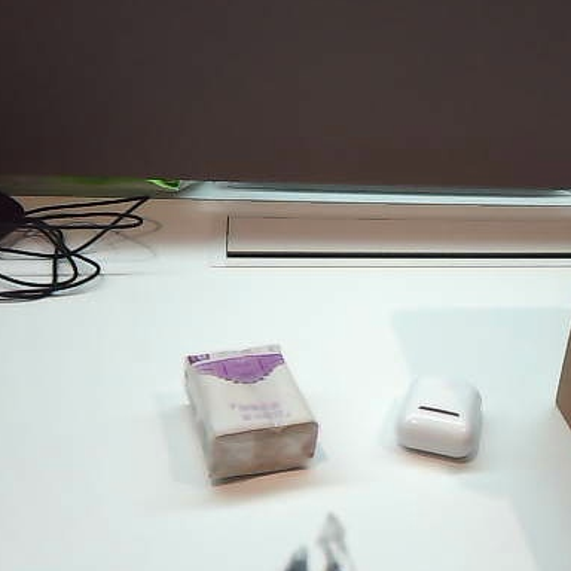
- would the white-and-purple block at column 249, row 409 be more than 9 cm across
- No.
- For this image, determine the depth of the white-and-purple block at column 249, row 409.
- 33.5 cm.
